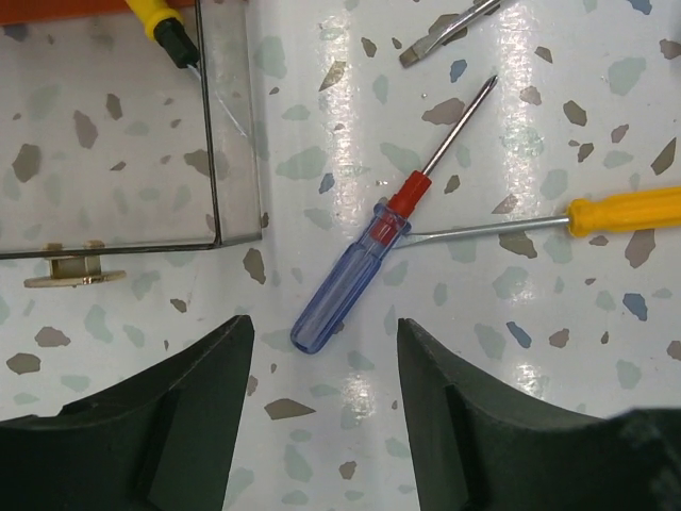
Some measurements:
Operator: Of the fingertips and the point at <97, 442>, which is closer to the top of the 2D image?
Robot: The fingertips
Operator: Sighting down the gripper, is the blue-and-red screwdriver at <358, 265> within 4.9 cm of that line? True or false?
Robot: True
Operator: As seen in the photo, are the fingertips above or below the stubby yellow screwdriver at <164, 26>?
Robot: Below
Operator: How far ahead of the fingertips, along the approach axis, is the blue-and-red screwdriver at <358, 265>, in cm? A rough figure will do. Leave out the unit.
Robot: 5
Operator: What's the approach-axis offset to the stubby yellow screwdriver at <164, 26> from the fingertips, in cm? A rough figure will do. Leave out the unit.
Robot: 13
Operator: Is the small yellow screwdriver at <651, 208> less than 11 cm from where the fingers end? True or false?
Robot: False
